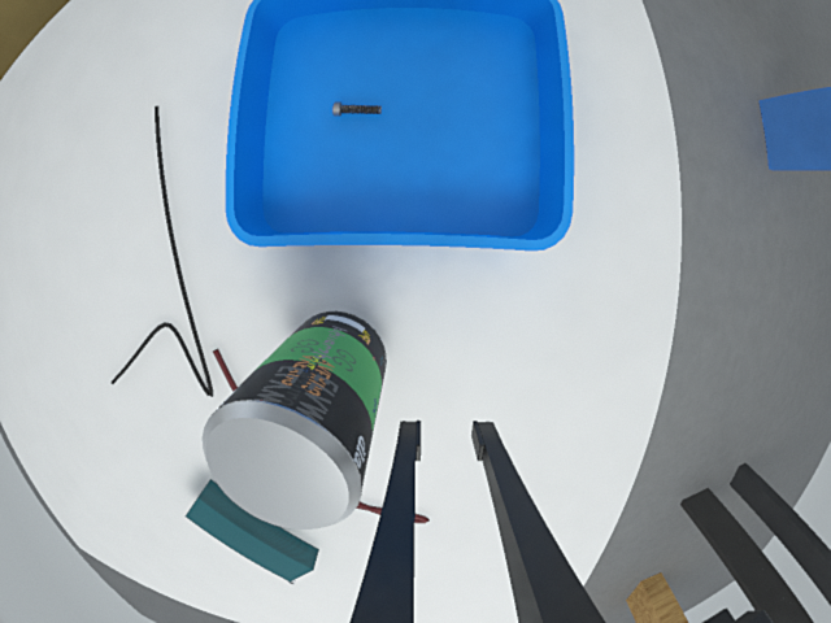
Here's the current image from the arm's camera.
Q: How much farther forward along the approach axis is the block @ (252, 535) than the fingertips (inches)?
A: About 2.8 inches.
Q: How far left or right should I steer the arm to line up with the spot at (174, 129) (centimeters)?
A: Left: 19.4 centimeters.
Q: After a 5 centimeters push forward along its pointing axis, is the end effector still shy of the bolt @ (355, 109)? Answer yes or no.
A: Yes.
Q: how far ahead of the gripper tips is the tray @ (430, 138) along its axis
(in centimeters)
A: About 8.4 centimeters.
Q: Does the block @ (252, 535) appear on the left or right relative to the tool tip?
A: Left.
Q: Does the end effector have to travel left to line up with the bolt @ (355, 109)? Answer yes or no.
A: Yes.
